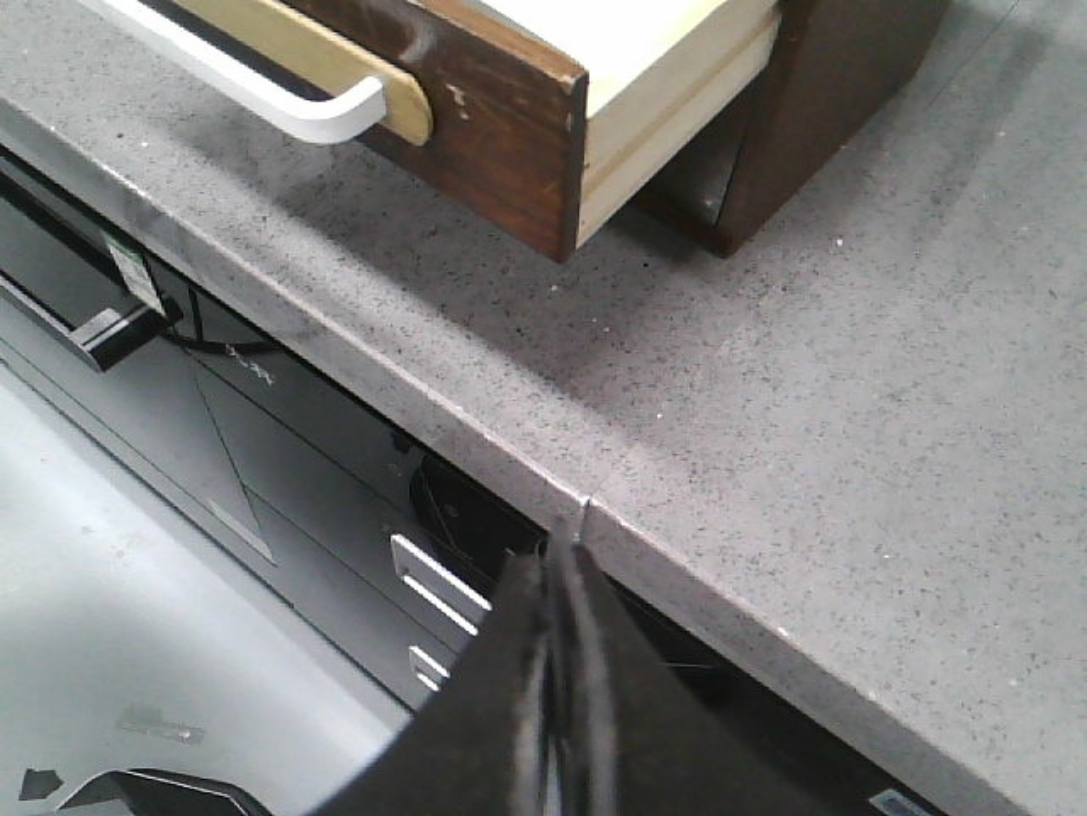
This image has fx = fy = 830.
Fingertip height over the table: 0.210 meters
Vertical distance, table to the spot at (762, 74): 0.110 meters
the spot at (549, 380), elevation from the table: 0.000 meters
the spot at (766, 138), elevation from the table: 0.081 meters
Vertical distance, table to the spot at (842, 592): 0.000 meters
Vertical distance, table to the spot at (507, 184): 0.125 meters
